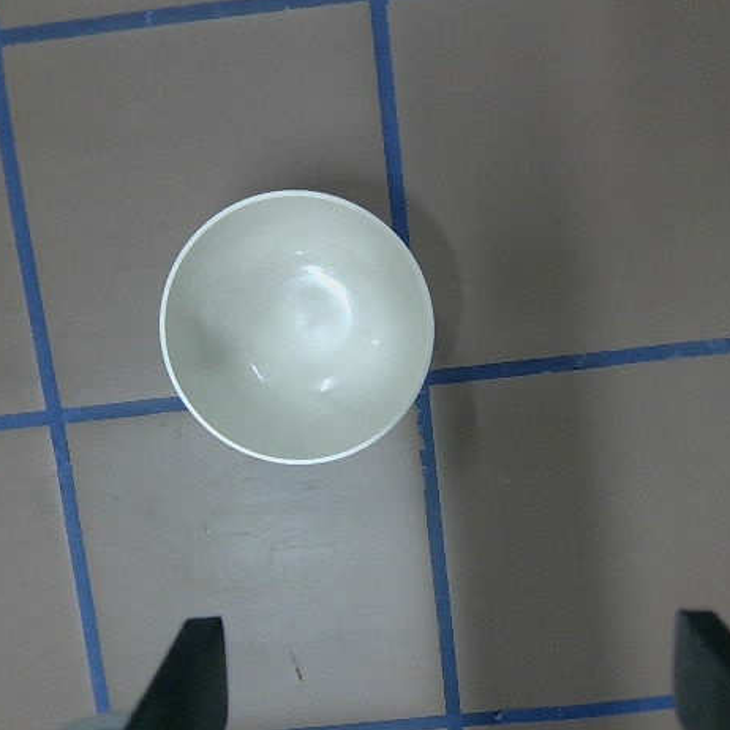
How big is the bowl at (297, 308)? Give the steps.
True span ≈ 15.6 cm
Opposite edges: (297, 190), (297, 463)
Apparent span = 463 − 190 = 273 px
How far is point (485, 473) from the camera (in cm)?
48.1
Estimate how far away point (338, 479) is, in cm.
48.5
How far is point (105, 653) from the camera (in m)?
0.501
